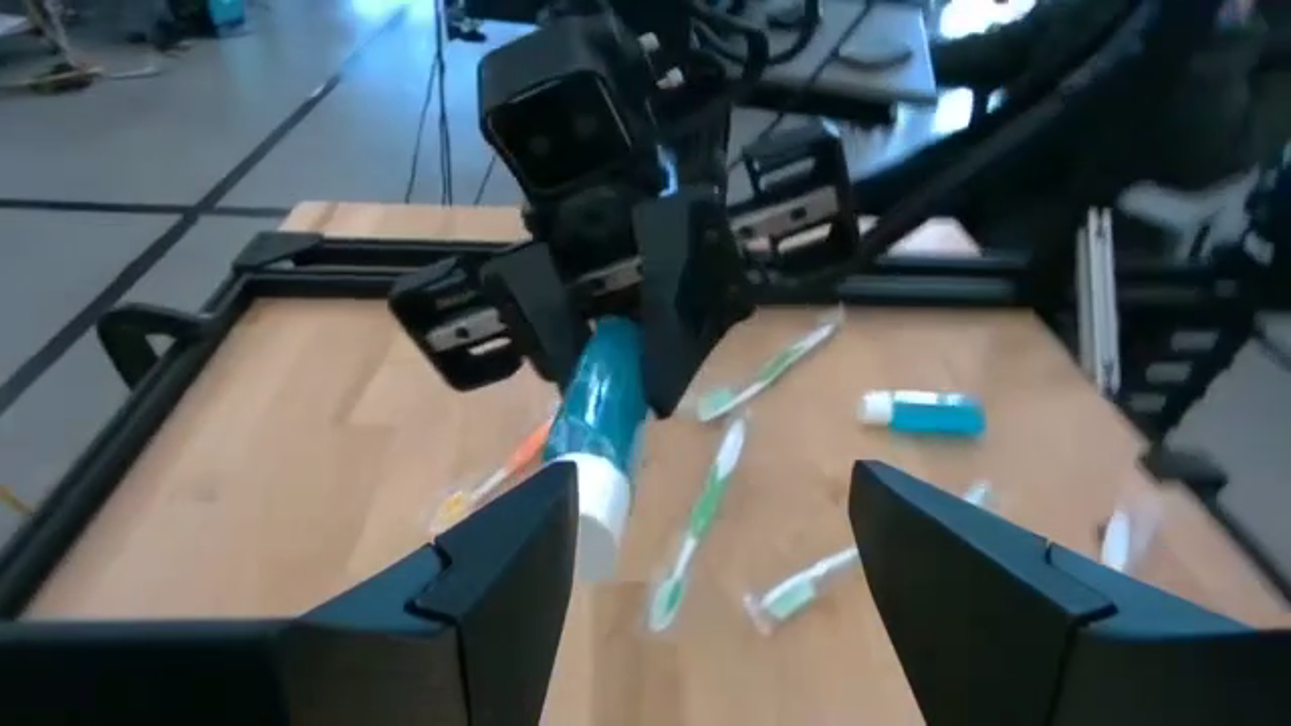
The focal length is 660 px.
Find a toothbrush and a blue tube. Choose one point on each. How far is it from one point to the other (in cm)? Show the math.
Toothbrush: at (670, 593), depth ≈ 37.2 cm
Blue tube: at (602, 406), depth ≈ 17.1 cm
Offset in the image plane ≈ 12.1 cm
Depth offset = 37.2 − 17.1 = 20.1 cm
Total distance = √(offset in the image plane² + depth offset²) = √(12.1² + 20.1²) = 23.5 cm
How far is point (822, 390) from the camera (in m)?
0.52
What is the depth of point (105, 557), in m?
0.37
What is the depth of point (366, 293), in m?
0.57
